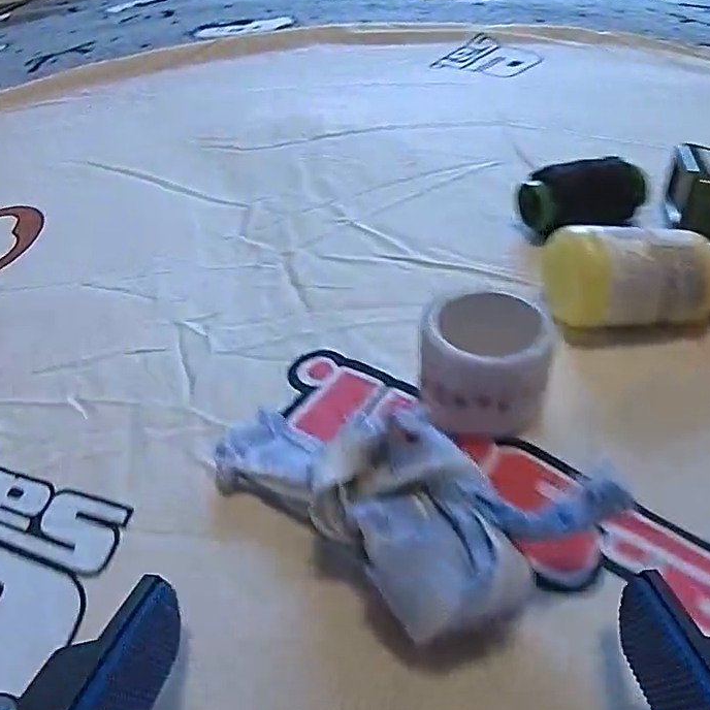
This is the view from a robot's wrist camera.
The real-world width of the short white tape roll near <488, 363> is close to 3.2 cm.
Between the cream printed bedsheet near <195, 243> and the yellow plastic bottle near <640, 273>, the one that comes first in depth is the yellow plastic bottle.
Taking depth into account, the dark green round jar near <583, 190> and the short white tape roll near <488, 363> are 11.1 cm apart.
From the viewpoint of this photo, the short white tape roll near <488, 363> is 14.5 cm away.
